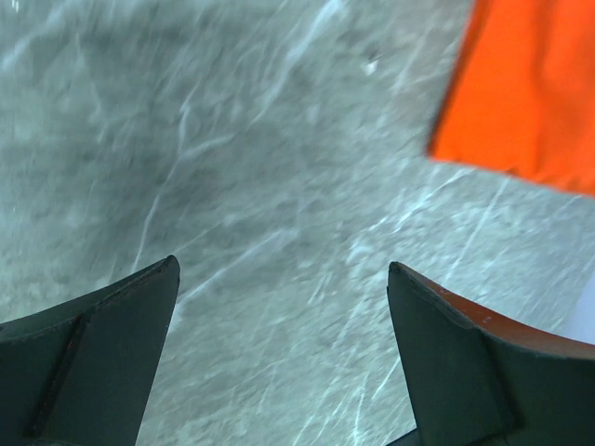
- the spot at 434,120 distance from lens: 25.9cm
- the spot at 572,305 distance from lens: 63.5cm
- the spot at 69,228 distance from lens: 16.2cm
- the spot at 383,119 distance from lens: 23.3cm
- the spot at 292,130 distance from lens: 20.2cm
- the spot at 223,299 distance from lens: 22.4cm
